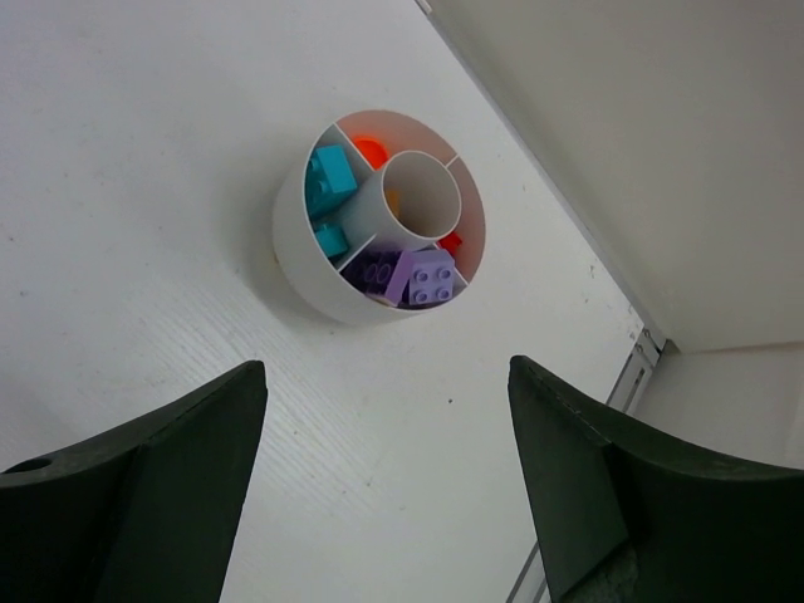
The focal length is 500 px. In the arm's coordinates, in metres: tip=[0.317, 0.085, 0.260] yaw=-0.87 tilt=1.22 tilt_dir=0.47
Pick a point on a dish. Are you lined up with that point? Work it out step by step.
Dish: at (292, 240)
Going straight down, the gripper lands at: (217, 413)
Gap right in the image ≈ 0.024 m
Gap up in the image ≈ 0.111 m
Image right, in the arm's axes = (cos(yaw), sin(yaw)) = (cos(-0.87), sin(-0.87)) = (0.645, -0.764)
Image up, in the arm's axes = (-sin(yaw), cos(yaw)) = (0.764, 0.645)
Move = gap right × image right + gap up × image up = 0.024 × (0.645, -0.764) + 0.111 × (0.764, 0.645) = (0.100, 0.053) m
Goal = tip + move = (0.317, 0.085) + (0.100, 0.053) = (0.417, 0.138) m
Length of the move = √(0.100² + 0.053²) = 0.113 m
Lined up (within 0.02 m)? 0.113 ≥ 0.02, so no
